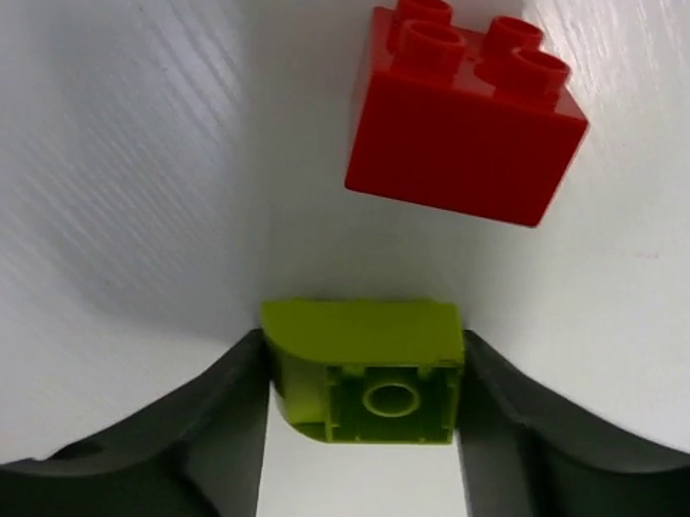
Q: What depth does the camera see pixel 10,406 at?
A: Around 17.6 cm.
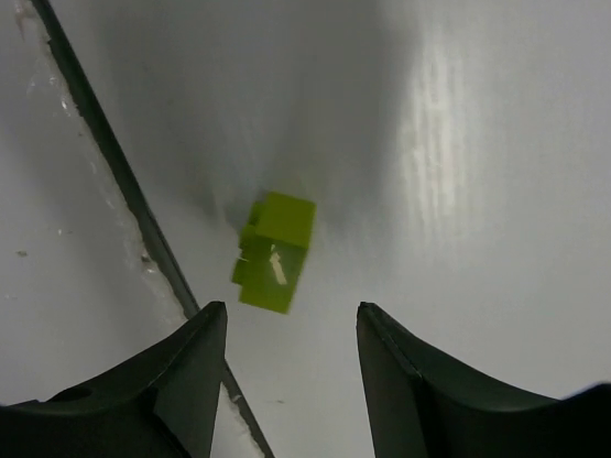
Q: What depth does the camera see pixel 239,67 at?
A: Around 14.5 cm.
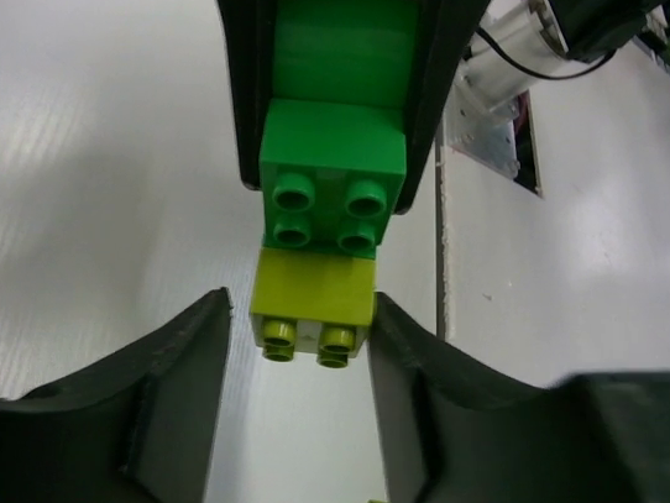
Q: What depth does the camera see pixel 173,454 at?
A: Around 9.3 cm.
